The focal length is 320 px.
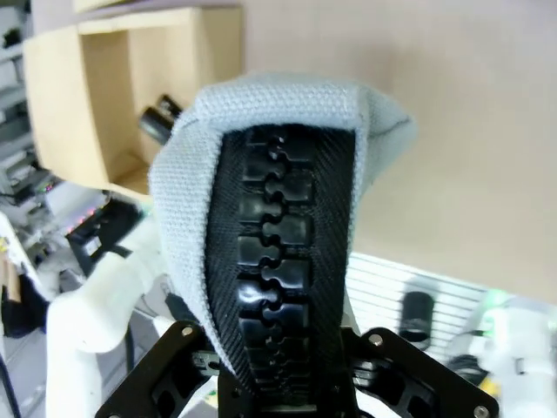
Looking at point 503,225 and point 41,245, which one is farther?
point 41,245

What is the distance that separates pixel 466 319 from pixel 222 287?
2.211 ft

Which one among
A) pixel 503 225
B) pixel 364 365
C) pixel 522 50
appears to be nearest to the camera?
pixel 364 365

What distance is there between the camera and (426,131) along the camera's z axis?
0.294 m

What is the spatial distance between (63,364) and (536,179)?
2.441ft

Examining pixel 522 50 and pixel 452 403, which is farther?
pixel 522 50

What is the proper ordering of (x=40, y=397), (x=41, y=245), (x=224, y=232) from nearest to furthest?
(x=224, y=232)
(x=41, y=245)
(x=40, y=397)

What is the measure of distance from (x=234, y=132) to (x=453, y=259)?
387 mm

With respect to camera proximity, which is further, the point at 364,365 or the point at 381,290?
the point at 381,290

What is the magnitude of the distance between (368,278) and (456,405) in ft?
1.877

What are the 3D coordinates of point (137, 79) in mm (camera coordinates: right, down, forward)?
(-200, -194, 391)

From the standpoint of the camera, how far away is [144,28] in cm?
34.1

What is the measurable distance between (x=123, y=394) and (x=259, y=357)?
1.99 inches

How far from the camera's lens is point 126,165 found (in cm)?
43.7

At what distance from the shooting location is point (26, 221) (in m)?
1.766

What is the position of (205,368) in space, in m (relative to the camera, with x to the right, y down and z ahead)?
(-0.025, 0.052, 0.098)

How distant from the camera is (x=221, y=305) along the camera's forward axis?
0.065 m

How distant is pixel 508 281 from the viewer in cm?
34.1

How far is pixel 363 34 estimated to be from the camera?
26.4 cm

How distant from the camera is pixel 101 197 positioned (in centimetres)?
221.8

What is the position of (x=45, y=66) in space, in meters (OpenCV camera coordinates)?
(-0.334, -0.214, 0.329)

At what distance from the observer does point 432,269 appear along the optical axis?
1.258 feet

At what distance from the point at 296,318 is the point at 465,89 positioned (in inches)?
11.67
